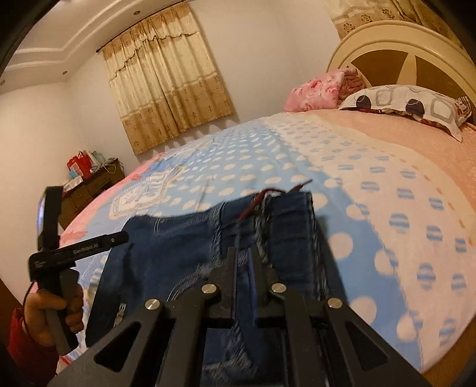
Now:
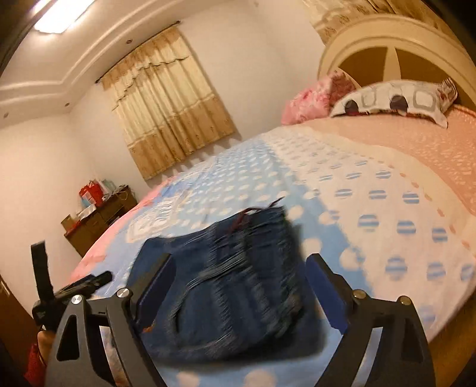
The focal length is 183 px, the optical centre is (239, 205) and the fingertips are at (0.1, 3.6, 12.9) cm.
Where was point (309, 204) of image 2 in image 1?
[333, 193]
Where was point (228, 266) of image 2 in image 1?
[238, 262]
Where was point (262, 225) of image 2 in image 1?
[285, 212]
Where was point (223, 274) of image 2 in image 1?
[232, 274]
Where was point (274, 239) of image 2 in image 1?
[300, 232]
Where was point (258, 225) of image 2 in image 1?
[281, 212]
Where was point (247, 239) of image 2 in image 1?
[264, 229]
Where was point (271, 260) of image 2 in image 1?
[299, 260]
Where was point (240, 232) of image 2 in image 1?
[254, 218]
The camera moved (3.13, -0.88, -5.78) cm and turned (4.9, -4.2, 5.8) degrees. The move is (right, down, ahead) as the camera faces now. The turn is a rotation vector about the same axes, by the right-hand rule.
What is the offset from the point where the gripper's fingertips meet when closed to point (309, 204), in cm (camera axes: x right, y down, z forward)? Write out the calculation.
Same point in image 1: (333, 193)
Lens distortion: too large to triangulate
Estimated depth ≈ 27.5 cm
Right of the camera ≈ 11.1 cm
Down from the camera ≈ -0.1 cm
Offset = (right, down, depth) - fingertips = (11.1, -0.1, 27.5) - (0.1, 3.6, 12.9) = (11.0, -3.7, 14.6) cm
Between the fingers? no
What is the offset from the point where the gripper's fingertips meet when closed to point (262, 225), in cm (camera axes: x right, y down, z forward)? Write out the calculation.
Same point in image 1: (285, 212)
Lens distortion: small
Without the rotation = (285, 212) rotated by (-4.9, 4.2, -5.8) degrees = (301, 223)
Disparity in x = 301 - 262 = 39 px
Pixels from centre = 301 - 239 = 62 px
Depth = (focal length · move right - pixels from centre · move ahead) / disparity = (183 · 3.13 - 62 · (-5.78)) / 39 = (572.79 - (-358.36)) / 39 = 931.15 / 39 = 23.9 cm
Right of the camera = (x - centre x) · depth / focal length = (262 - 239) · 23.9 / 183 = 3.0 cm
Down from the camera = (y - centre y) · depth / focal length = (225 - 205) · 23.9 / 183 = 2.6 cm
Offset = (right, down, depth) - fingertips = (3.0, 2.6, 23.9) - (0.1, 3.6, 12.9) = (2.9, -1.0, 11.0) cm
Between the fingers? no
